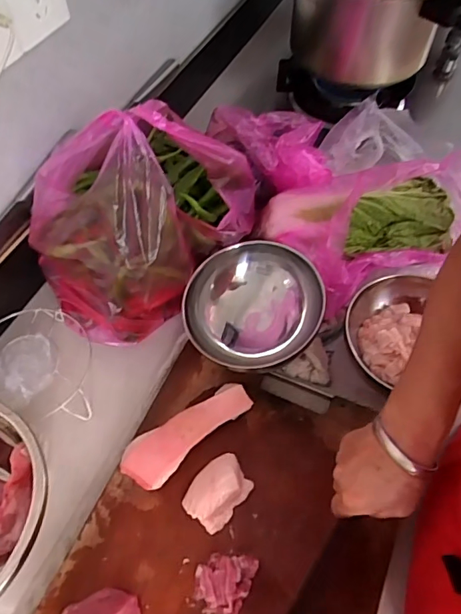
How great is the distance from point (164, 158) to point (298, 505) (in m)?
0.458

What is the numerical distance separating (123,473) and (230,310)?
8.92 inches

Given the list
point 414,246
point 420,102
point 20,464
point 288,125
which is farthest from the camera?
point 420,102

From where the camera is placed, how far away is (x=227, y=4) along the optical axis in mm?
900

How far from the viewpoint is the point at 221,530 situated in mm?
485

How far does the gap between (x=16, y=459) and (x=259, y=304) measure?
1.082 feet

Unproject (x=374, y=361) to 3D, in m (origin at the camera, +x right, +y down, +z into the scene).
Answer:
(0.178, 0.068, 0.574)

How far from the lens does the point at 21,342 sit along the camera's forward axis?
57.9cm

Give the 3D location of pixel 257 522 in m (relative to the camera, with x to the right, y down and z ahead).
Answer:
(0.028, 0.227, 0.489)

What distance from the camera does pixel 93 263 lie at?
53.5 cm

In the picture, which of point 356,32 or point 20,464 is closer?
point 20,464

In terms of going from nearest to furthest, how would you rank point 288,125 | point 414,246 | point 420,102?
point 414,246 < point 288,125 < point 420,102

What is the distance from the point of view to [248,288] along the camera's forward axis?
23.25 inches

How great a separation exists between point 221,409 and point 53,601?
9.71 inches

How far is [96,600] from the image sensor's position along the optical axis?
44.2cm

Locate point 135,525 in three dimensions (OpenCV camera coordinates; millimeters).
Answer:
(-100, 231, 491)

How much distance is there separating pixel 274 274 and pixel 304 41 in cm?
49.9

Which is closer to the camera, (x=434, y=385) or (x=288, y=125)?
(x=434, y=385)

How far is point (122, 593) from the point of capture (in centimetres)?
45.1

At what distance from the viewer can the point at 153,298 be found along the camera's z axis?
582mm

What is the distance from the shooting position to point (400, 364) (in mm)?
563

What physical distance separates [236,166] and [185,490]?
1.247 ft

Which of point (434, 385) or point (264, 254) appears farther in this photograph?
point (264, 254)
